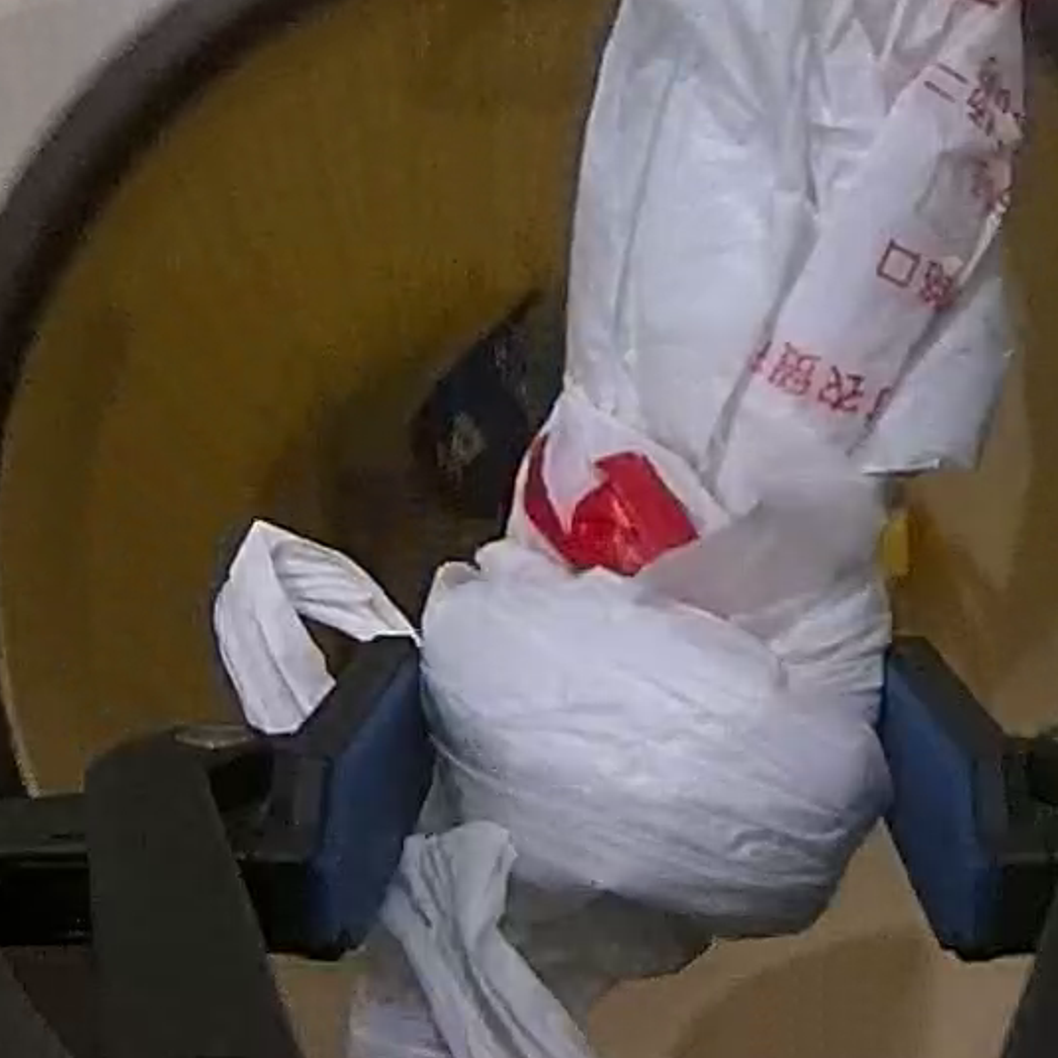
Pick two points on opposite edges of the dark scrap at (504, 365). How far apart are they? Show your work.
Physical size ≈ 6.5 cm
Endpoints: (447, 496), (537, 291)
Apparent size = √((537 − 447)² + (496 − 291)²) = 224 px
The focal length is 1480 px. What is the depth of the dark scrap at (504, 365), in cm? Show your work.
Depth = focal length × physical size / apparent size = 1480 × 6.5 / 224 = 42.9 cm
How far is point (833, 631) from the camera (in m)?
0.139
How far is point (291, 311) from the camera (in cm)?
32.9
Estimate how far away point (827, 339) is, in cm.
14.7
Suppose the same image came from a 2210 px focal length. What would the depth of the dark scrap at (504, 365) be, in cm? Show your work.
Depth = focal length × physical size / apparent size = 2210 × 6.5 / 224 = 64.1 cm
